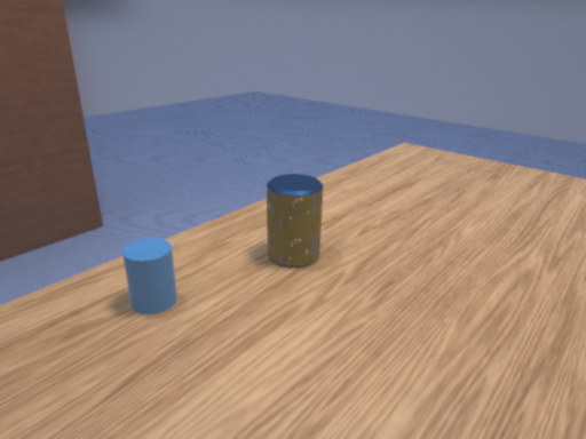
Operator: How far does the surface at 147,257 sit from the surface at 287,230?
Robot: 18 cm
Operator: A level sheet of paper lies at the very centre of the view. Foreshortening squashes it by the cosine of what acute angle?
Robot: 65 degrees
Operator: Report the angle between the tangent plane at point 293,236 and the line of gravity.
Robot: 0 degrees
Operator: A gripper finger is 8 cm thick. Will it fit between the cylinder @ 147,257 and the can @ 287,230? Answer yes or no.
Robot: Yes
